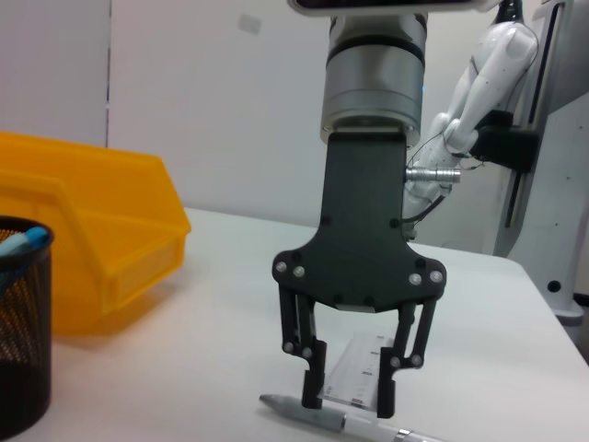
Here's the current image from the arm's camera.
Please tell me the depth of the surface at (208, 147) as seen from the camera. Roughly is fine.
Around 0.81 m

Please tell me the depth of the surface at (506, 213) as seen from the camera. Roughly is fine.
Around 1.99 m

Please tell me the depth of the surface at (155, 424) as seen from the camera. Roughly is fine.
Around 0.33 m

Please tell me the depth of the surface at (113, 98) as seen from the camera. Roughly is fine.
Around 0.81 m

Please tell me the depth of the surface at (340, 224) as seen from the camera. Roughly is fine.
Around 0.27 m

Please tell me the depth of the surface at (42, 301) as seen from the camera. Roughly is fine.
Around 0.31 m

